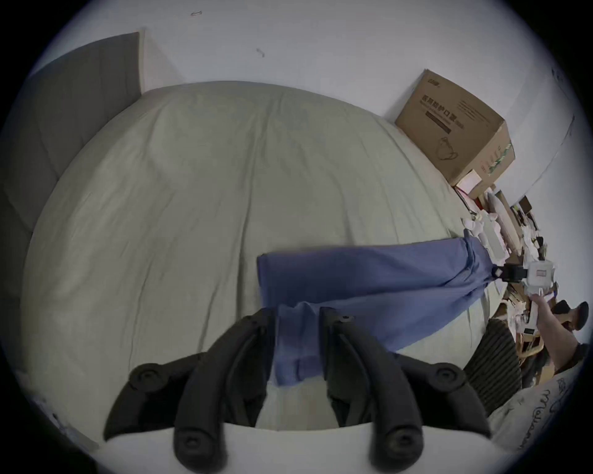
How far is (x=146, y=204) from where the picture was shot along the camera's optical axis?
185 mm

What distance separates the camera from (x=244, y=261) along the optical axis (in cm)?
18.8

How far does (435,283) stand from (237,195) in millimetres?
322

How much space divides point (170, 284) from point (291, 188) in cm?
21.1

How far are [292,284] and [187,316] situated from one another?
0.112 m

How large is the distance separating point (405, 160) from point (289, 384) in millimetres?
698

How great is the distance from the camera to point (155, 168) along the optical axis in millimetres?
218

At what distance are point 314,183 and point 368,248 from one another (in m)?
0.139

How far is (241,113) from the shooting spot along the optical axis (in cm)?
37.4

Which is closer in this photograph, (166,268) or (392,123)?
(166,268)

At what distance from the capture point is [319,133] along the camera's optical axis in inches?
15.88

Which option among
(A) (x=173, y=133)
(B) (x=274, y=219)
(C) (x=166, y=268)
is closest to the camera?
(C) (x=166, y=268)

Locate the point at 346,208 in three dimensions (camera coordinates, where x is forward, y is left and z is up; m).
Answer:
(0.276, -0.081, 0.048)

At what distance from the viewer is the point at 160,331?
12.4 cm

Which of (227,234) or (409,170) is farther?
(409,170)

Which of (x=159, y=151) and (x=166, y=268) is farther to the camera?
(x=159, y=151)

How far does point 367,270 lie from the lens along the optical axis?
186 mm

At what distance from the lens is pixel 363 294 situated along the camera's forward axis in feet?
0.568

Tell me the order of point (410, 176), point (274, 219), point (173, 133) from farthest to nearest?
point (410, 176), point (173, 133), point (274, 219)

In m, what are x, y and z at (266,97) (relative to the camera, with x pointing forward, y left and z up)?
(0.495, 0.110, 0.508)

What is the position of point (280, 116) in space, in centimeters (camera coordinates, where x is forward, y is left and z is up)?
(41.0, 4.4, 33.6)

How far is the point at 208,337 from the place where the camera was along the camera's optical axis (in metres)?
0.138

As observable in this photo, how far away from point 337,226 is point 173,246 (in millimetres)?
218
